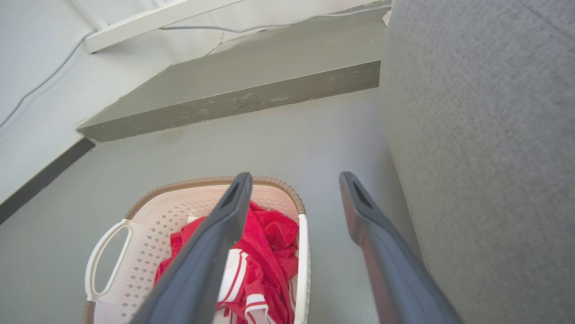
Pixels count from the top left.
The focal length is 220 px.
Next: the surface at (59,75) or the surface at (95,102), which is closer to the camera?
The surface at (59,75)
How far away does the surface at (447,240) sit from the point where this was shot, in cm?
17.2 cm
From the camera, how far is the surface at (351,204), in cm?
8.9 cm
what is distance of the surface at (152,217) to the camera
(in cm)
36.1 cm
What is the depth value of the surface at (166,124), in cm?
66.5 cm
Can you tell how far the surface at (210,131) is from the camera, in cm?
61.6 cm
